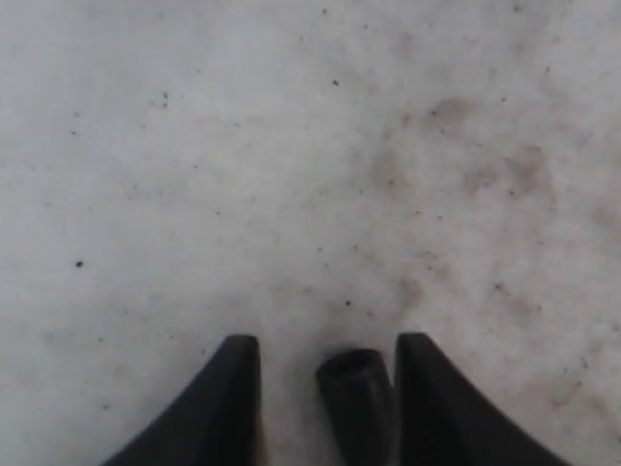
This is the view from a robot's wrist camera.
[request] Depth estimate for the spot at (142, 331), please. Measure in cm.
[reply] 15.9 centimetres
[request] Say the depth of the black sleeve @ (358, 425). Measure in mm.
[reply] 152 millimetres
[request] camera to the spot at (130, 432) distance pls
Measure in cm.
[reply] 16.2 centimetres
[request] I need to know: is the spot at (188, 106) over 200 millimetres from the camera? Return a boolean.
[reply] false
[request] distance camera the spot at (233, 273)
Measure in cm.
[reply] 16.0 centimetres
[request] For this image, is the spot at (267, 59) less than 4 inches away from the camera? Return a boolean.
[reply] false
